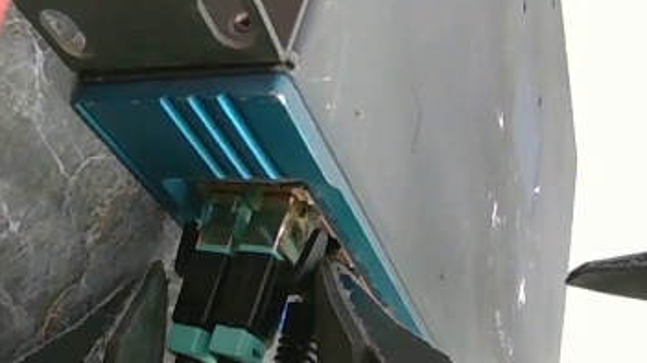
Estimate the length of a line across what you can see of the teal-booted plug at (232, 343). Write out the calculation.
Real span ≈ 1.1 cm
Edge pixels: (212, 334), (262, 357)
Span in the image = sqrt((262 - 212)^2 + (357 - 334)^2) = 55 px
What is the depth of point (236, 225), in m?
0.143
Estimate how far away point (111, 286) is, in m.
0.143
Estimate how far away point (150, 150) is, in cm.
13.8
